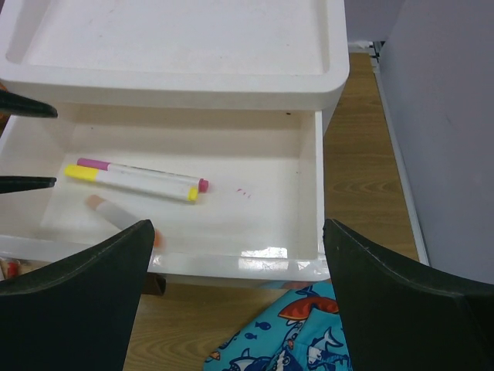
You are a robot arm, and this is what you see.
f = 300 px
- Looking at the image, how far left or right of the fingertips is the pink marker near (x=201, y=183), in centimeters? Format: JSON Count right as positive.
- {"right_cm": -3.6}
- I need to center on the shark-print cloth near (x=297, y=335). Shift left or right? Format: JSON
- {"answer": "right"}
- Which direction and how far sideways to align the fingertips with the drawer near (x=255, y=228), in centimeters? Format: JSON Count right as positive.
- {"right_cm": 1.2}
